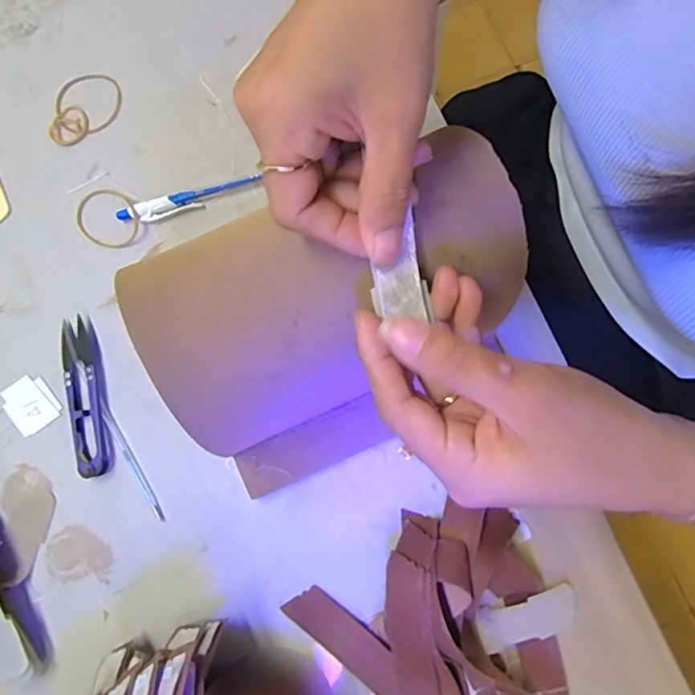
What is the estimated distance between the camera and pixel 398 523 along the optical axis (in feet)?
1.093

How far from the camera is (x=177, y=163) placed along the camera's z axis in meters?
0.371

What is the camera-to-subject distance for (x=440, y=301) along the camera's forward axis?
228mm

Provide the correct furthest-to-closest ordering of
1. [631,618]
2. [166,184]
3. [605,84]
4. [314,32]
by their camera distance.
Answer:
[166,184]
[631,618]
[605,84]
[314,32]

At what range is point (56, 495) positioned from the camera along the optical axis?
33.3cm

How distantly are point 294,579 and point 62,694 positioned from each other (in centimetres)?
15.0

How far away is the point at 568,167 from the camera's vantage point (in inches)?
13.56

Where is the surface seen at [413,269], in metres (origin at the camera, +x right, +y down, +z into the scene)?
(0.028, -0.033, 0.224)

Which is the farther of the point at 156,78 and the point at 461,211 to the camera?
the point at 156,78

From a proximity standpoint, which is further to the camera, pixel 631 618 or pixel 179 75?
pixel 179 75

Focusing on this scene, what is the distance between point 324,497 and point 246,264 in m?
0.170

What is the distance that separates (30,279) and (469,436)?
1.023 feet

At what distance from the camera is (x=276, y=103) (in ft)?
0.595

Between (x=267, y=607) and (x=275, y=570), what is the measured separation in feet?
0.073

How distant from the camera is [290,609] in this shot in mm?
324

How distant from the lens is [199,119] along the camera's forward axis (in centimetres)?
37.9

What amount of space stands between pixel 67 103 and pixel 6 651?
35.6 centimetres

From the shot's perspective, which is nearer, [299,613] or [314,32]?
[314,32]

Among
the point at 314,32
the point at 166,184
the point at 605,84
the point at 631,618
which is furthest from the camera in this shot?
the point at 166,184

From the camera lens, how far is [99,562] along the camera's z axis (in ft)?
1.074

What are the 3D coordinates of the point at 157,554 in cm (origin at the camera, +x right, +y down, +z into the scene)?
(-11.8, 12.9, 32.9)

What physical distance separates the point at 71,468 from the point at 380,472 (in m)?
0.196

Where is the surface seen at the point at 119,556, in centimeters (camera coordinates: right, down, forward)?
(-14.2, 13.0, 32.8)
